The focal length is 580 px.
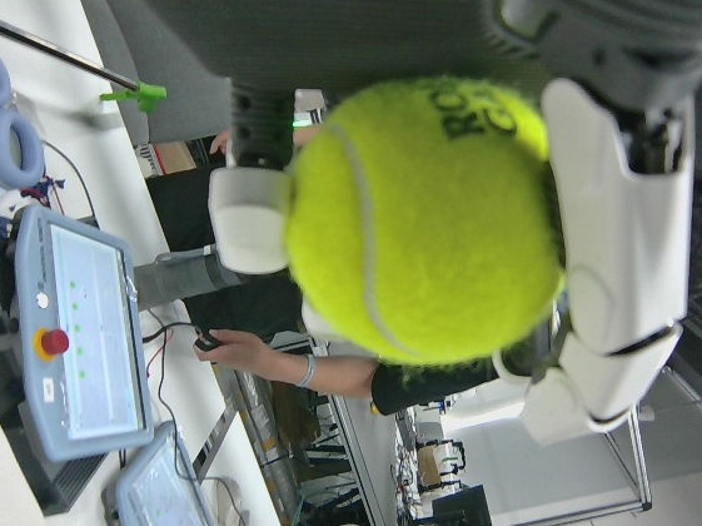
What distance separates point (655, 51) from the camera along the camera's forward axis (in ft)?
0.227

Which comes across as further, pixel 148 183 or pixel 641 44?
pixel 148 183

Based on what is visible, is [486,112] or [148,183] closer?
[486,112]

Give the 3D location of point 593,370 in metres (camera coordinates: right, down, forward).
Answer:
(0.043, 0.019, 0.100)

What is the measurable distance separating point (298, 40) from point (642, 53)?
51 millimetres

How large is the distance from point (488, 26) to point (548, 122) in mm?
17

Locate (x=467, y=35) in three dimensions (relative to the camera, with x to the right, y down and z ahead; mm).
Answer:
(18, -35, 88)

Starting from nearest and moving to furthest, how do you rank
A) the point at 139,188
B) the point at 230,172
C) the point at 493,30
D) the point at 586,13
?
the point at 586,13, the point at 493,30, the point at 230,172, the point at 139,188

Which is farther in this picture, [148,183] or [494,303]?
[148,183]

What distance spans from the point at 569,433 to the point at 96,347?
728 mm

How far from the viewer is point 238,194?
11.3cm

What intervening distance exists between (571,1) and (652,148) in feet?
0.081

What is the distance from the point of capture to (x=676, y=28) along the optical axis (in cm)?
6.3

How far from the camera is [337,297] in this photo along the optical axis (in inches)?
4.71

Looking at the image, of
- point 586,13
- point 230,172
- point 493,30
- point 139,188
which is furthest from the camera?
point 139,188

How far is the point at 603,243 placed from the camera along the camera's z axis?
3.36 inches

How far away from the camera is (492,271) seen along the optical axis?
100 millimetres

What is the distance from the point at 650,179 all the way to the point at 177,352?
3.718ft

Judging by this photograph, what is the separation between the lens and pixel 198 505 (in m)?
1.028

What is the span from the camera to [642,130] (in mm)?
76

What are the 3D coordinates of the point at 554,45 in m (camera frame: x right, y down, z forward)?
(0.028, -0.029, 0.077)

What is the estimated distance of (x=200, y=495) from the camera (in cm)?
103.3

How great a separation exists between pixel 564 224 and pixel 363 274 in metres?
0.041
